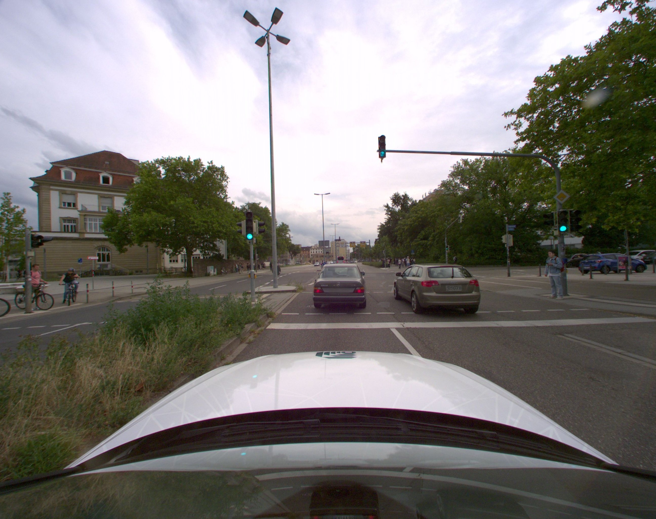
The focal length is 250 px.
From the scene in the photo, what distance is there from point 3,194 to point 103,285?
57.8 ft

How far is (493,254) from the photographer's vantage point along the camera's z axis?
3355 cm

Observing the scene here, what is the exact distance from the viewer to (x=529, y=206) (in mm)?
33166

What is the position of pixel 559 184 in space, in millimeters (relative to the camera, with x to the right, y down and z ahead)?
(13163, -4180, 14240)

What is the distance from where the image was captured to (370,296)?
33.8 ft

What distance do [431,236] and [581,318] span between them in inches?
1497

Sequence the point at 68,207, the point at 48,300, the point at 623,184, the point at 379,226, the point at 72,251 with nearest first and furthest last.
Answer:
the point at 623,184, the point at 48,300, the point at 72,251, the point at 68,207, the point at 379,226

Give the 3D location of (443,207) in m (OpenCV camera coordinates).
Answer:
(16.80, -7.45, 37.06)

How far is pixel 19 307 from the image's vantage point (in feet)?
34.2

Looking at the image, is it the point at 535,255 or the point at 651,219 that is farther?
the point at 535,255

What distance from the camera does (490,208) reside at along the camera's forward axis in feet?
104

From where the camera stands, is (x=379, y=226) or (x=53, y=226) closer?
(x=53, y=226)

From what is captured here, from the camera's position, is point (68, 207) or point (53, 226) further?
point (68, 207)

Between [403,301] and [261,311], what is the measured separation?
5166 mm

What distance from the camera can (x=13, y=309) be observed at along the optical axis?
10570mm

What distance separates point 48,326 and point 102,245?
42.4 m

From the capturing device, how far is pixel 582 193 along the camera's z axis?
41.7ft

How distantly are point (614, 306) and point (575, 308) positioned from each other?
892 millimetres

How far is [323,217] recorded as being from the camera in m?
39.7

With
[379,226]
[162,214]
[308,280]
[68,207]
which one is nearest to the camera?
[308,280]

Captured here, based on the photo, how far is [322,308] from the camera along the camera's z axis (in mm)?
7807

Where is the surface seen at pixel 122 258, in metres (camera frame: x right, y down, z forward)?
(-34.36, 0.13, 40.08)

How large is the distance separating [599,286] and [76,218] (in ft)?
200
